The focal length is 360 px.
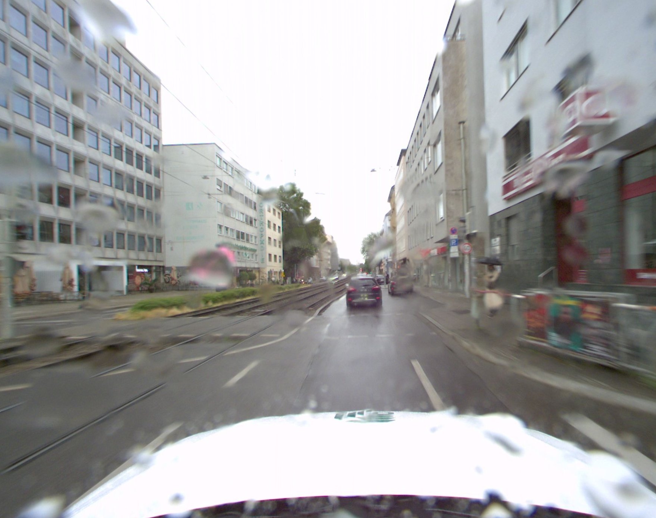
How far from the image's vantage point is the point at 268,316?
45.4ft

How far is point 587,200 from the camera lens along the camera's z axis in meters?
9.11

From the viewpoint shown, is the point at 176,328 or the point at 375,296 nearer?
the point at 176,328

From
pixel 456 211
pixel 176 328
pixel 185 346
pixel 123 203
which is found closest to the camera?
pixel 185 346

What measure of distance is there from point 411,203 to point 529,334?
4194cm

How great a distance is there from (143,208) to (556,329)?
5007cm

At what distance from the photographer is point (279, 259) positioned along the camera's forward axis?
3142 inches

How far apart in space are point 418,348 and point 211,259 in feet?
155

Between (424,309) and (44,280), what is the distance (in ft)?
107

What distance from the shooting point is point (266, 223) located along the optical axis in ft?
232

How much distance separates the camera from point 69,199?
119ft

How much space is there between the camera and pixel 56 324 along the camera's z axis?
14.7 m

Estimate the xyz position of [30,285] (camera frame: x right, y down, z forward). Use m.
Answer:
(-22.50, 2.07, 29.81)

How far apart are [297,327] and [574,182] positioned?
897 centimetres

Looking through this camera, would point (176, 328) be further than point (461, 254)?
No

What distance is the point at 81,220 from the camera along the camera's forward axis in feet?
123

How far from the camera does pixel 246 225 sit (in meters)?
63.9

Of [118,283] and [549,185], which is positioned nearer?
[549,185]

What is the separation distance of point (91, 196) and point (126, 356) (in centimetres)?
3756

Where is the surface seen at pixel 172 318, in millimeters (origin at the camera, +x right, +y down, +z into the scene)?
(-5684, 2217, 13880)

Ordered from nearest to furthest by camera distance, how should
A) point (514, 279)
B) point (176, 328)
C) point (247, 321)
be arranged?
point (176, 328) → point (247, 321) → point (514, 279)

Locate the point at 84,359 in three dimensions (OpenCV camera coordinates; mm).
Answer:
(-4961, 2066, 7863)

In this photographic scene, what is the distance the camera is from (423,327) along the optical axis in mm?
9485
